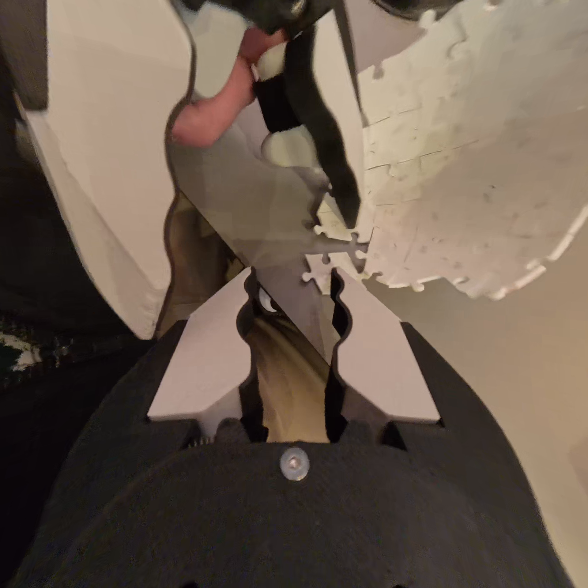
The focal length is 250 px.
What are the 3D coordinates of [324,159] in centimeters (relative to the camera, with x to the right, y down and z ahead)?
(1.6, -6.9, 12.7)

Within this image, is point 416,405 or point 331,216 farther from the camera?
point 331,216

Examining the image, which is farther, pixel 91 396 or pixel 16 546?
pixel 91 396

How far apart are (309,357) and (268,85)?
0.14 metres

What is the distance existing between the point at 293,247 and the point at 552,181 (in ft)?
0.40

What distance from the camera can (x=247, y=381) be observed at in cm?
7.1

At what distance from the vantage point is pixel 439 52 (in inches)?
4.52

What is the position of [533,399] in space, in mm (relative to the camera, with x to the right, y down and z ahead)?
(142, 63, 146)

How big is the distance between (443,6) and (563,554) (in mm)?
355

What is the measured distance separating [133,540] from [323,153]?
14.6 centimetres

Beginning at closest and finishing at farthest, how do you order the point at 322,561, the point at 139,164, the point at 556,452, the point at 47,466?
the point at 322,561, the point at 139,164, the point at 47,466, the point at 556,452

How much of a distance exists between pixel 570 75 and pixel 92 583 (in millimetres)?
195

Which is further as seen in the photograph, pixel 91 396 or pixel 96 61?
pixel 91 396

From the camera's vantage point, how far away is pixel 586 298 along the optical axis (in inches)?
6.11

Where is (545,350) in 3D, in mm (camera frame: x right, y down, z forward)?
(153, 35, 150)

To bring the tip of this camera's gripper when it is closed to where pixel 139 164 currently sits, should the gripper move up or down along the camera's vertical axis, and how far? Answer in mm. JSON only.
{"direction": "up", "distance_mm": 17}

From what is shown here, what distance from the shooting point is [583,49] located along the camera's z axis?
0.296ft

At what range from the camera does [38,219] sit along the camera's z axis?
0.388 feet

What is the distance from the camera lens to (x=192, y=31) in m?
0.08

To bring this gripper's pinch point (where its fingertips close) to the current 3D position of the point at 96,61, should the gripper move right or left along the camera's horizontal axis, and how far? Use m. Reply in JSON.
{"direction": "left", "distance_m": 0.042}

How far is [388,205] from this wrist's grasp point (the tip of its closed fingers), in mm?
73

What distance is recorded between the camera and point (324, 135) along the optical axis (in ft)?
0.39

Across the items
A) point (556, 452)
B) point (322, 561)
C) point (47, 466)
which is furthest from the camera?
point (556, 452)

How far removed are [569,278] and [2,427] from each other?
0.29 m

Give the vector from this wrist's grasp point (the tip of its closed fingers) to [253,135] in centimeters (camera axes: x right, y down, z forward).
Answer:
(-2.9, -9.5, 1.8)

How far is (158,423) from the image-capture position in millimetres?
60

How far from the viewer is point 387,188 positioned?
0.16m
